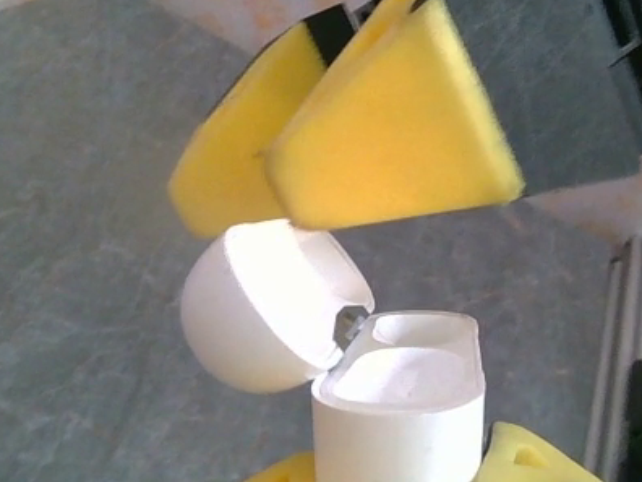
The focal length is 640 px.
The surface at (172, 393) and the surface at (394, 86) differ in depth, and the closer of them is the surface at (394, 86).
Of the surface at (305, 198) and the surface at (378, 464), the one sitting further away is the surface at (305, 198).
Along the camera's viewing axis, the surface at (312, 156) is 0.101 m out.
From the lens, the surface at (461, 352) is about 0.083 m away.
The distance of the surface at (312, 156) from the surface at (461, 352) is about 0.039 m.
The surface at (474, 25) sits 0.095 m from the camera.
